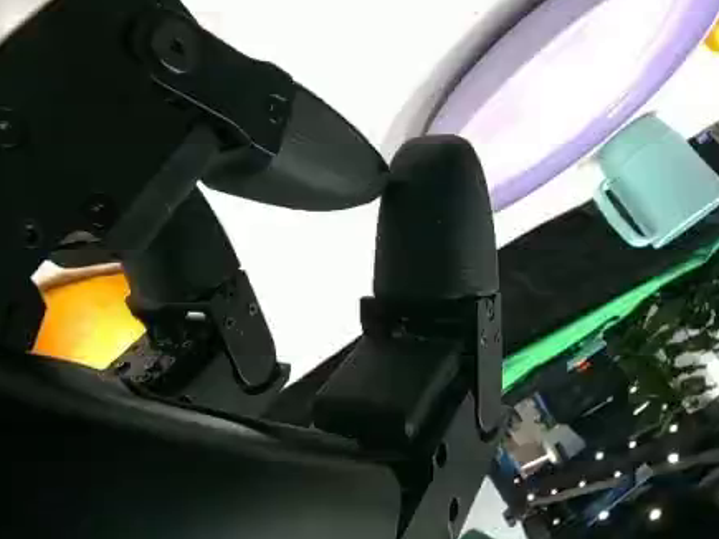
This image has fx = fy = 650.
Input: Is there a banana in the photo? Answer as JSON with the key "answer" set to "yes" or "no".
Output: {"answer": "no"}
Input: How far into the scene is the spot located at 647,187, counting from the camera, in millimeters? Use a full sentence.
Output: The camera's distance to the spot located at 647,187 comes out to 516 mm.
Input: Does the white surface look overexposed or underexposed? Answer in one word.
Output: Overexposed
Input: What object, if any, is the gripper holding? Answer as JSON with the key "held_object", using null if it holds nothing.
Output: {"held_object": null}
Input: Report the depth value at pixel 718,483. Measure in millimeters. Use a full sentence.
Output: The estimated depth of pixel 718,483 from the camera is 4153 mm.
